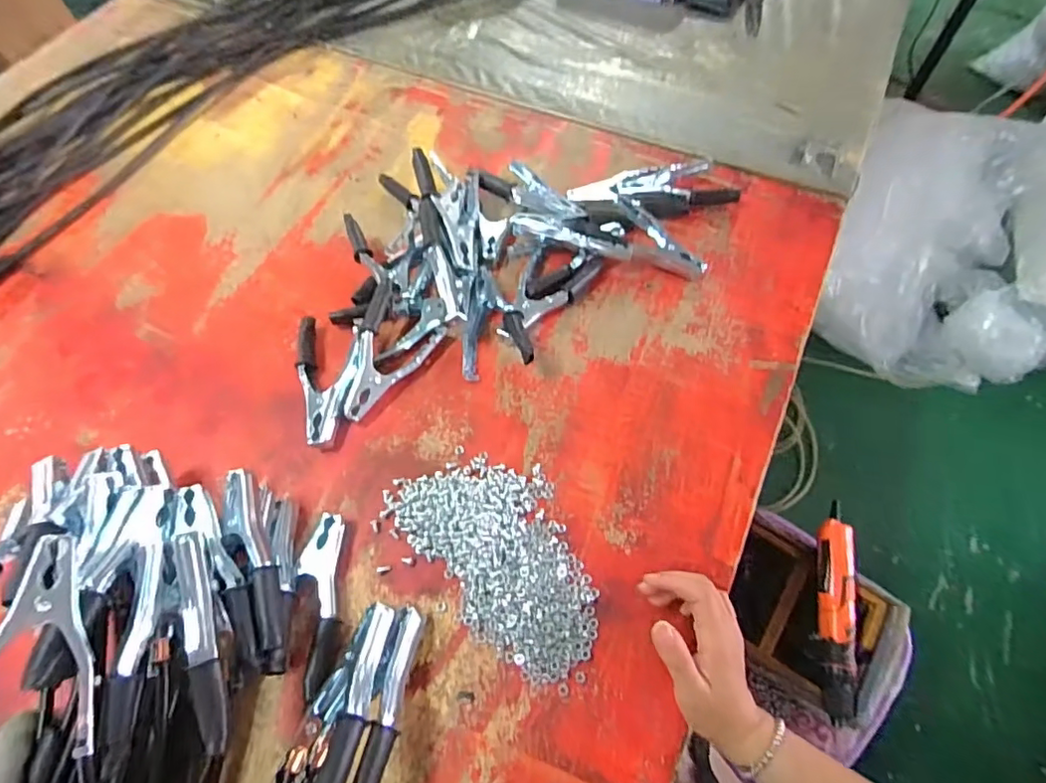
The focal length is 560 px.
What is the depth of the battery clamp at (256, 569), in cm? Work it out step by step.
Edge pixels: (230, 470), (278, 672)
Actual size across the line of sight ≈ 16.6 cm
Size in pixels = √((278 - 230)² + (672 - 470)²) = 208 px
Depth = focal length · actual size / size in pixels = 560 · 16.6 / 208 = 44.7 cm
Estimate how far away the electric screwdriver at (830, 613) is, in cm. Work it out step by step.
Edge pixels: (834, 500), (834, 722)
Actual size across the line of sight ≈ 27.3 cm
Size in pixels = 722 - 500 = 222 px
Depth = focal length · actual size / size in pixels = 560 · 27.3 / 222 = 68.9 cm
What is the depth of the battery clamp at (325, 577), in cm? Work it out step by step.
Edge pixels: (323, 512), (313, 699)
Actual size across the line of sight ≈ 16.0 cm
Size in pixels = √((323 - 313)² + (699 - 512)²) = 187 px
Depth = focal length · actual size / size in pixels = 560 · 16.0 / 187 = 47.9 cm
